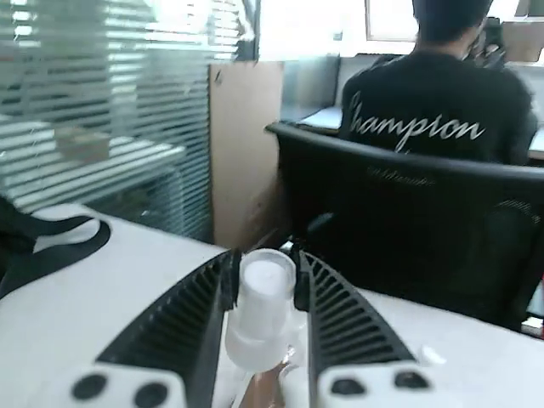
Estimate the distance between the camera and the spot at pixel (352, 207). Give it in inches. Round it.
28
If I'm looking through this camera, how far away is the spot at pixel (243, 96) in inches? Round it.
56
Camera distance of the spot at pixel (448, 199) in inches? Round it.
24
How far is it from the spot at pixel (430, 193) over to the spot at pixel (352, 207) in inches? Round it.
6
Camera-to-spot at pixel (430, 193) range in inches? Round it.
25
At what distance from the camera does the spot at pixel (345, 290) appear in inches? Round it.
4
